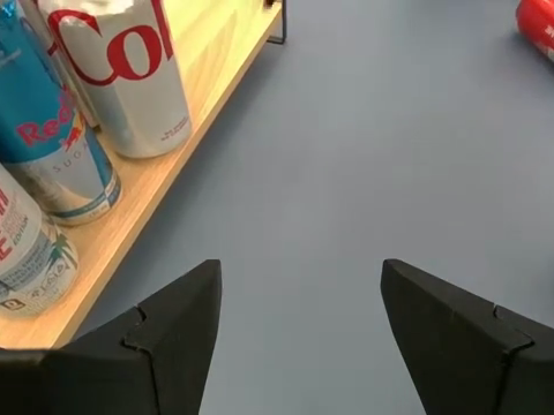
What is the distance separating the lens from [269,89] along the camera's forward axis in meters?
0.38

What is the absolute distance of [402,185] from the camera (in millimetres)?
312

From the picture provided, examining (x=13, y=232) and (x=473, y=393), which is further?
(x=13, y=232)

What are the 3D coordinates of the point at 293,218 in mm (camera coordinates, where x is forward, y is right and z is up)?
(295, 13, -9)

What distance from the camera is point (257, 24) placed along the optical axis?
0.37m

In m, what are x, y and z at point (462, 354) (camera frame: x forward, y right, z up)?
(0.069, 0.034, -0.027)

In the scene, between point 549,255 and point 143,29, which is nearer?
point 143,29

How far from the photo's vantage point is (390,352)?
0.24 meters

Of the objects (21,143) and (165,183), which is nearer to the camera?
(21,143)

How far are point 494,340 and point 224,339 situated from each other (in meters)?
0.20

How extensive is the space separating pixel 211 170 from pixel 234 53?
11.6 cm

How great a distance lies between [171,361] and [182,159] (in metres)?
0.23

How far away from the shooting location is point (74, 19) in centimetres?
18.4

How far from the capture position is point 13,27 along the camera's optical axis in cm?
15.1

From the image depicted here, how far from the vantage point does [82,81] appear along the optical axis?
212 millimetres

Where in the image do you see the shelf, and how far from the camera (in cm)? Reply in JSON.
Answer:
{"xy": [150, 182], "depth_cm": 26.1}

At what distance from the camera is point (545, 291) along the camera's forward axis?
258mm

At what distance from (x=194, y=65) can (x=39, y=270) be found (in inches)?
9.07
